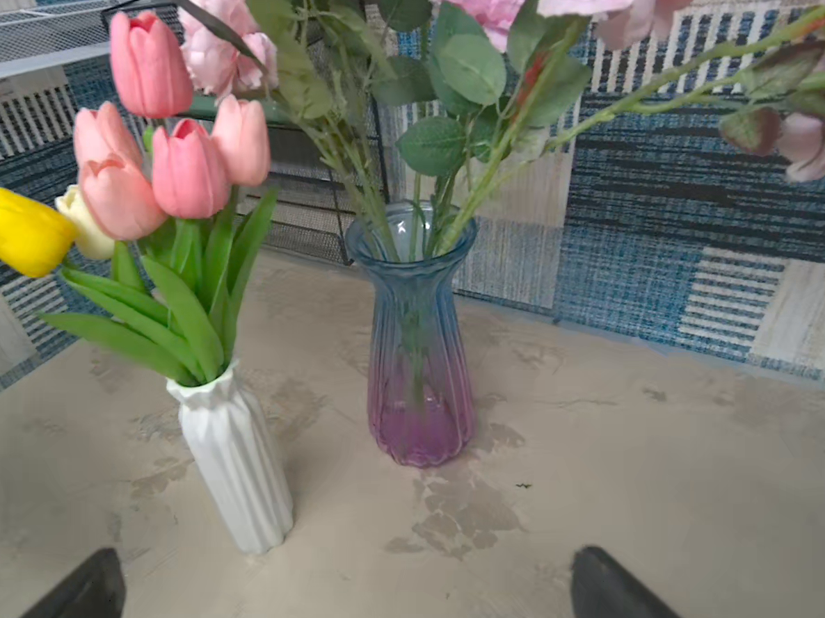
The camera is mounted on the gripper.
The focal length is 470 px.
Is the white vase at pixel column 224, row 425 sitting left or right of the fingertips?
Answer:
Going by the photo, left.
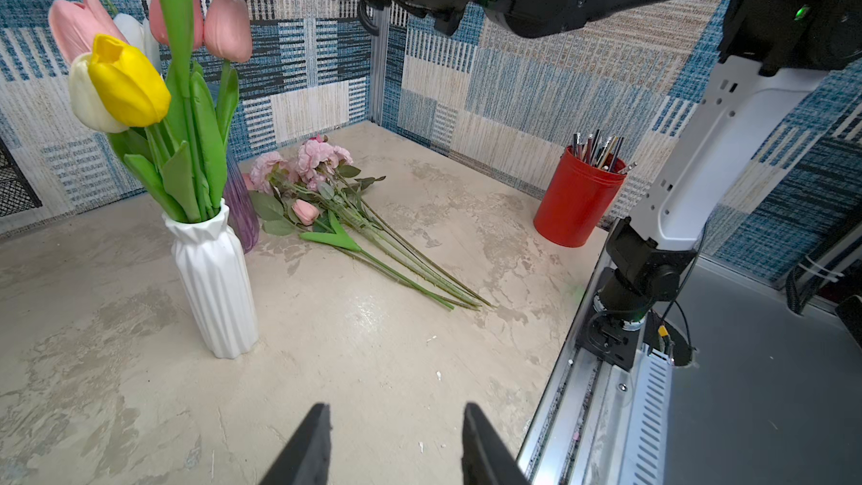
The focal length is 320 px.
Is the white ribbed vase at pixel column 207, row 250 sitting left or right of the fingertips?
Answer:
Going by the photo, left.
